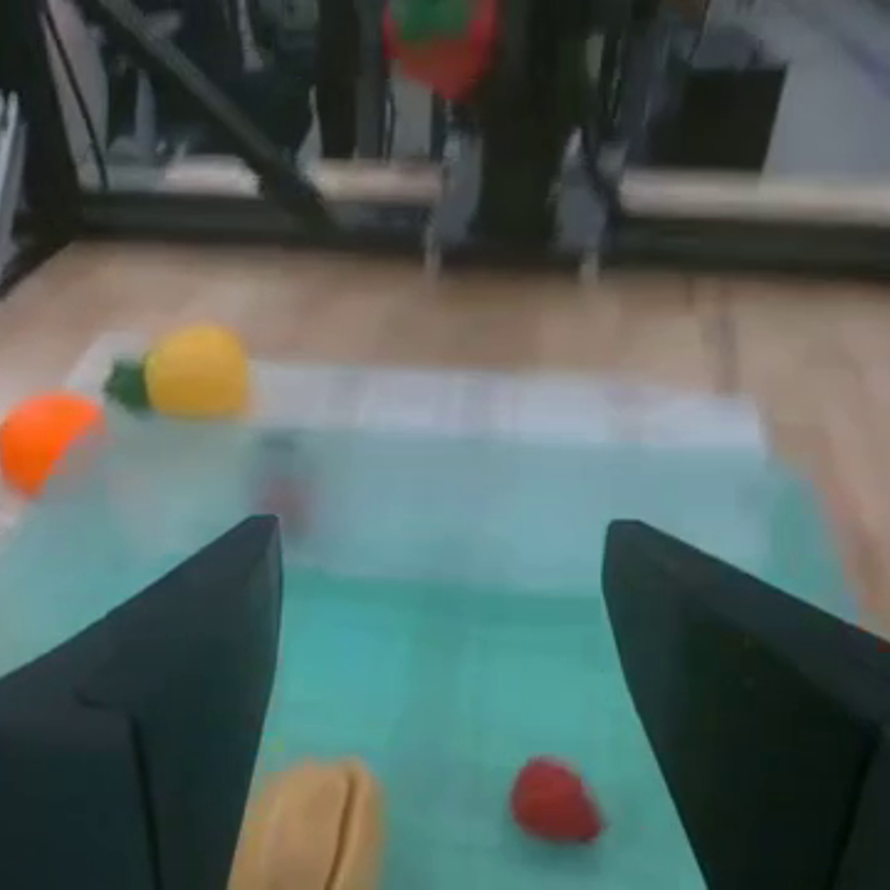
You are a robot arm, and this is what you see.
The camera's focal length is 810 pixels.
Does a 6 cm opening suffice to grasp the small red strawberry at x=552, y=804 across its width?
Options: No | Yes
Yes
